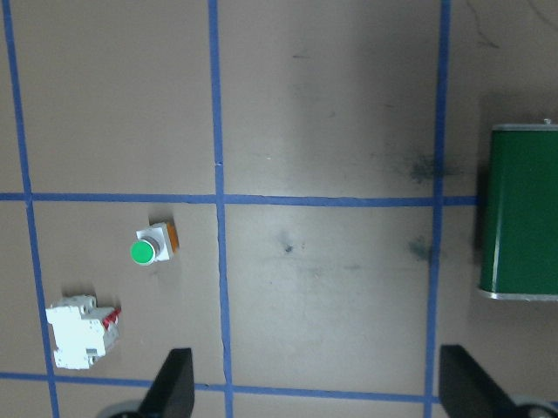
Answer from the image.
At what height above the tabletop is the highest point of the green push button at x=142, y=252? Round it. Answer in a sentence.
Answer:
Measured up from the tabletop, the highest point of the green push button at x=142, y=252 is at 6cm.
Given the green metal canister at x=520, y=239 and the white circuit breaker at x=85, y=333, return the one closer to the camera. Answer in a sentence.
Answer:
Of the green metal canister at x=520, y=239 and the white circuit breaker at x=85, y=333, the shallower in depth is the green metal canister.
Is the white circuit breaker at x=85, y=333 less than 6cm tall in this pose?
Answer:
yes
